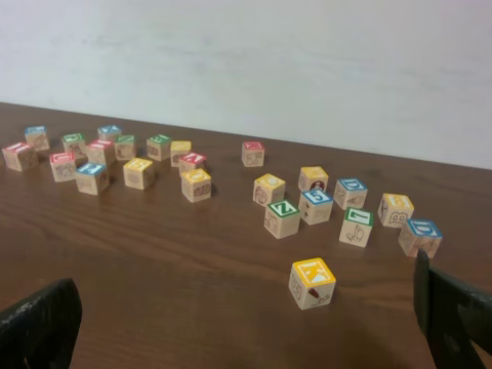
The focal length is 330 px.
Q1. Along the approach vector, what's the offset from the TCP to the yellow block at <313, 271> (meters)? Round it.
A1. Something like 0.17 m.

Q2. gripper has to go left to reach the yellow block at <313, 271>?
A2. No

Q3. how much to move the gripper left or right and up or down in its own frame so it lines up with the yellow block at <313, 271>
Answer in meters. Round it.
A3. Move the gripper 0.06 m to the right and 0.13 m down.

